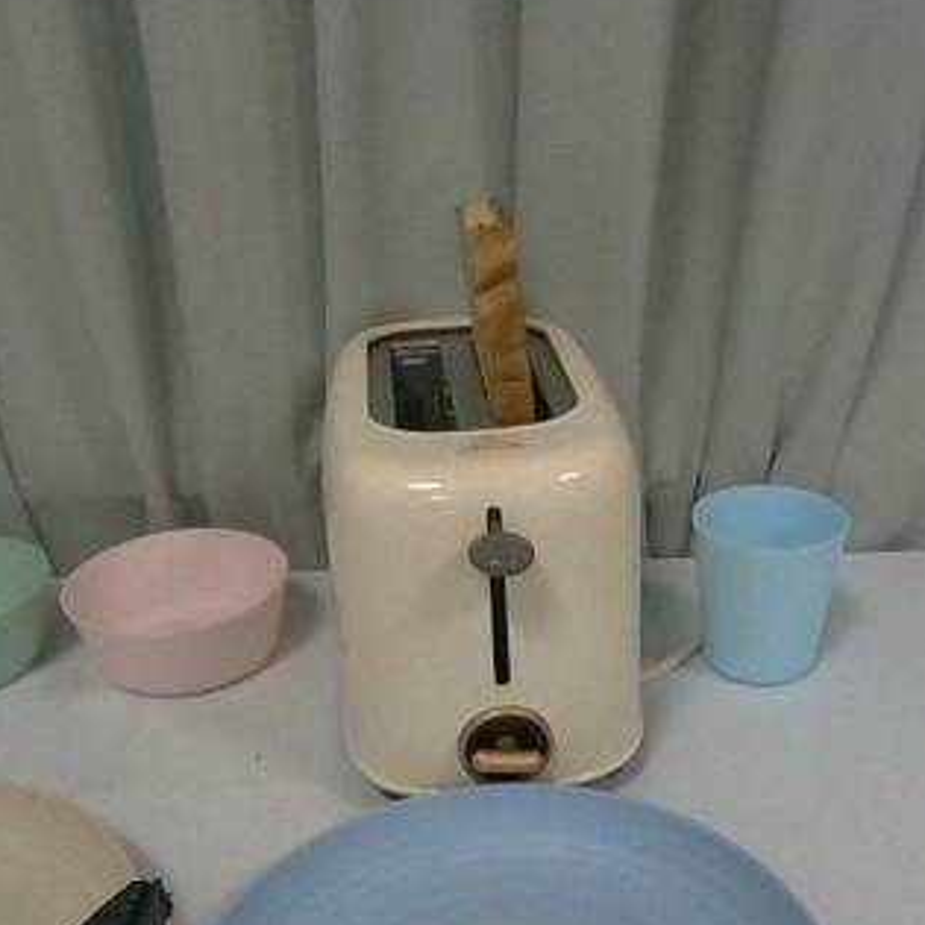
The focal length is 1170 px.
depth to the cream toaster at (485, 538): 0.430m
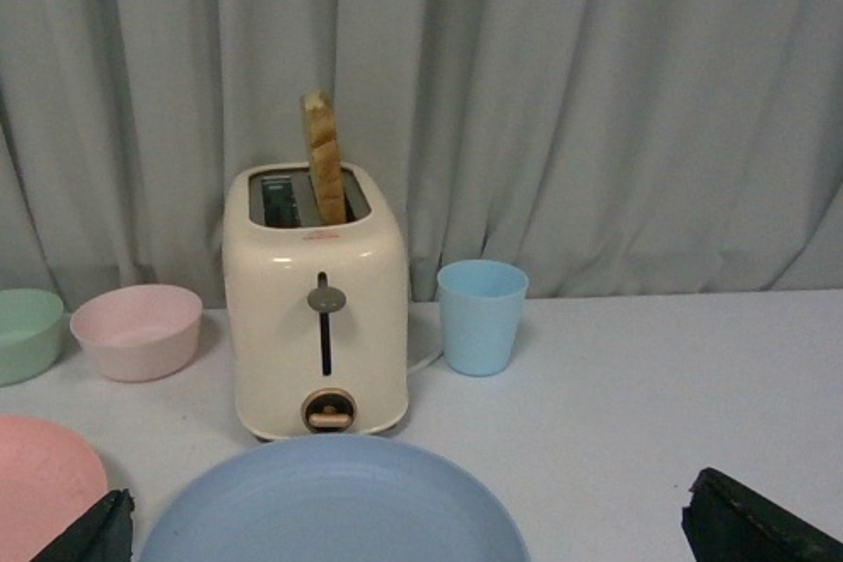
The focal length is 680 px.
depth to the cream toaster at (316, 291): 0.427m
